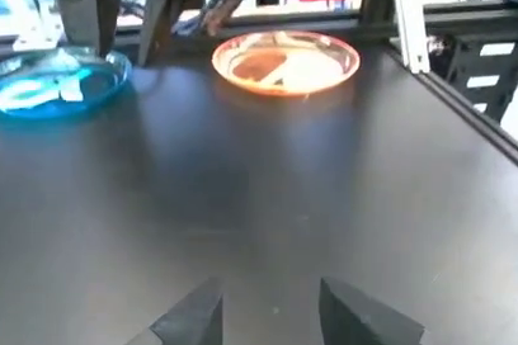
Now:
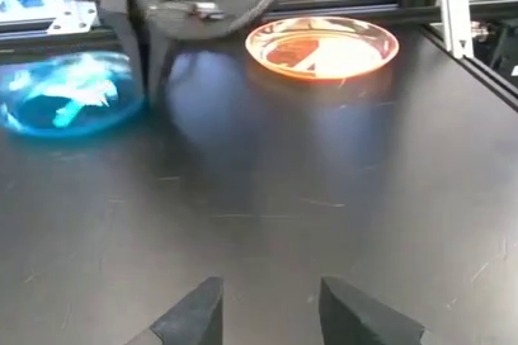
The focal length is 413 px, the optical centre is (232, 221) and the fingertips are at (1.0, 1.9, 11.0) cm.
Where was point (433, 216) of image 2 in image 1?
[396, 225]
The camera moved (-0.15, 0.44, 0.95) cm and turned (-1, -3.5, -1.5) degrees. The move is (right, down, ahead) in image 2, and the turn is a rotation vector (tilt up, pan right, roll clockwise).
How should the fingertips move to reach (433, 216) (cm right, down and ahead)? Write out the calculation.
In image 1: (396, 225)
Lens distortion: small
Without the rotation = (396, 225) rotated by (1, 3.5, 1.5) degrees = (426, 223)
Shift in x = 426 − 433 = -7 px, too small to triangulate
Estimated depth ≈ 25.8 cm
Right of the camera = (x − centre x) × depth / focal length = (433 − 232) × 25.8 / 413 = 12.6 cm
Down from the camera = (y − centre y) × depth / focal length = (216 − 221) × 25.8 / 413 = -0.3 cm
From the fingertips = (right, down, depth) − fingertips = (12.6, -0.3, 25.8) − (1.0, 1.9, 11.0) = (11.6, -2.2, 14.8) cm
Between the fingers? no
